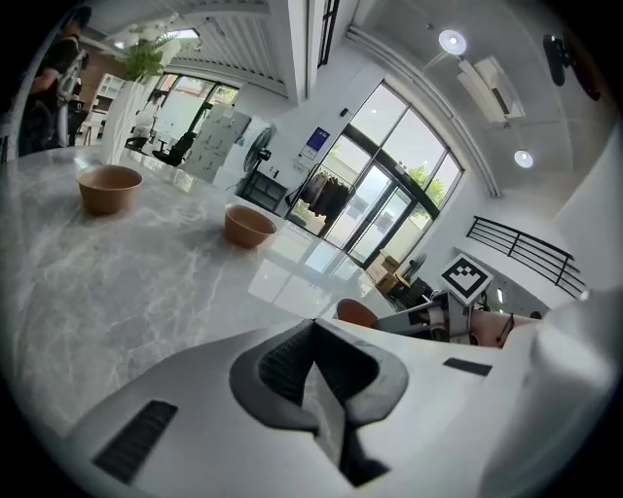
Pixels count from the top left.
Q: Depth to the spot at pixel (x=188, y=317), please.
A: 4.6in
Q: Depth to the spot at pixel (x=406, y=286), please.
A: 134.8in
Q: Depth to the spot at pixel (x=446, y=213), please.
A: 130.9in
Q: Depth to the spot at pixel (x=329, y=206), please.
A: 115.0in
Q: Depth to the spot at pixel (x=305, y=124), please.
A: 98.5in
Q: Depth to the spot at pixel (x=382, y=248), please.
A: 156.0in
